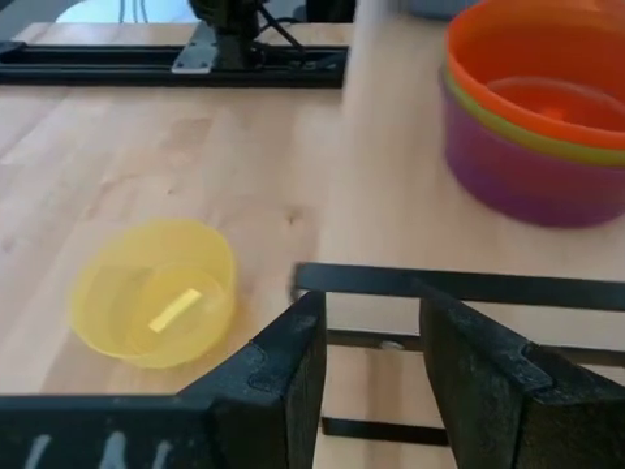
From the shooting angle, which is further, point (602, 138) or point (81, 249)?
point (81, 249)

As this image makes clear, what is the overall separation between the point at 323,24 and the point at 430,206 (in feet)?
1.727

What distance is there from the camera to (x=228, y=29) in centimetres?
50.6

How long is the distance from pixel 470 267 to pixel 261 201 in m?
0.271

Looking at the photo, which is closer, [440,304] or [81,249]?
[440,304]

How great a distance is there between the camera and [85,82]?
22.34 inches

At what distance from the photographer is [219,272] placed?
34.6 centimetres

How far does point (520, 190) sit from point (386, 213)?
5.9 cm

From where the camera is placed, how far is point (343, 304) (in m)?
0.168

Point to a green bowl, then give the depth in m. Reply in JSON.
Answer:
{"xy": [538, 141], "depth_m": 0.147}

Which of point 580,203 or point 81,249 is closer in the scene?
point 580,203

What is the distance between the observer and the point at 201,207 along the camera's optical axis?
0.414 m

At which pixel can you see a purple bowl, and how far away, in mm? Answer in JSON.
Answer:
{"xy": [541, 183], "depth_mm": 161}

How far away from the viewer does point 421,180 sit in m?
0.210

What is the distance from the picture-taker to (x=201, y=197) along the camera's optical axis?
42.4cm

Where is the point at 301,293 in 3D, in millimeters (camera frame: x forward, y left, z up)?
(142, 4, -20)

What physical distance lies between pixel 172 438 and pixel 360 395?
27.3 cm

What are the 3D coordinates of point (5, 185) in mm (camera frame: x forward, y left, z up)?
(454, 319, 51)

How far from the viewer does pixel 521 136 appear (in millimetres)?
150
